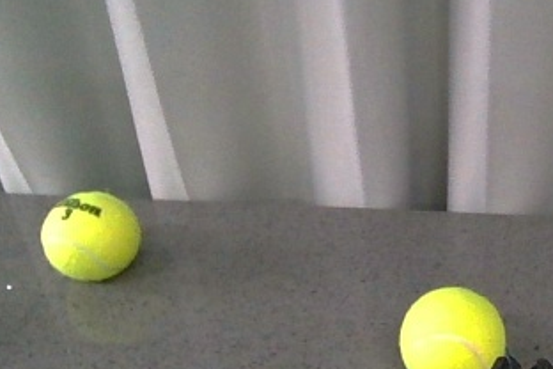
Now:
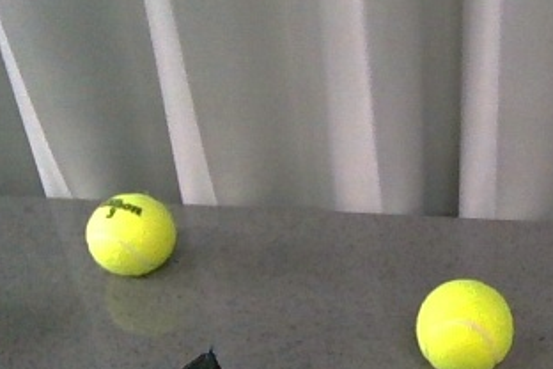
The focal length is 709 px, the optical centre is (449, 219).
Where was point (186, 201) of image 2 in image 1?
[156, 196]
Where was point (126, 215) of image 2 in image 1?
[84, 216]
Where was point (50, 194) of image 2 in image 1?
[9, 189]
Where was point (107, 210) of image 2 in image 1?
[62, 211]
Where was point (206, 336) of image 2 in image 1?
[172, 348]
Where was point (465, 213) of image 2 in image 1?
[454, 207]
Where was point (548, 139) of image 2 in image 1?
[542, 128]
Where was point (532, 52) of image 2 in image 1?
[525, 35]
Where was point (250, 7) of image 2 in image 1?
out of view
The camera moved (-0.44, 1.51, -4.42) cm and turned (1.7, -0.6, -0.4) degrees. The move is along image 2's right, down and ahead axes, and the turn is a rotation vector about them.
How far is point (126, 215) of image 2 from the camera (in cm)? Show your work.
Same point in image 1: (84, 216)
Lens distortion: small
Corrected for the turn = (84, 216) rotated by (-1.7, 0.6, 0.4) degrees = (93, 234)
Disparity in x = 93 − 126 = -33 px
Pixels from centre = 93 − 449 = -356 px
Depth = (focal length × move right − pixels from centre × move ahead) ÷ disparity = (709 × (-0.44) − (-356) × (-4.42)) ÷ (-33) = (-311.96 − 1573.52) ÷ (-33) = -1885.48 ÷ (-33) = 57.1 cm
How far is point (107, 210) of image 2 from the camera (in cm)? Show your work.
Same point in image 1: (62, 211)
Lens distortion: small
Corrected for the turn = (62, 211) rotated by (-1.7, 0.6, 0.4) degrees = (72, 229)
Disparity in x = 72 − 107 = -35 px
Pixels from centre = 72 − 449 = -377 px
Depth = (focal length × move right − pixels from centre × move ahead) ÷ disparity = (709 × (-0.44) − (-377) × (-4.42)) ÷ (-35) = (-311.96 − 1666.34) ÷ (-35) = -1978.3 ÷ (-35) = 56.5 cm
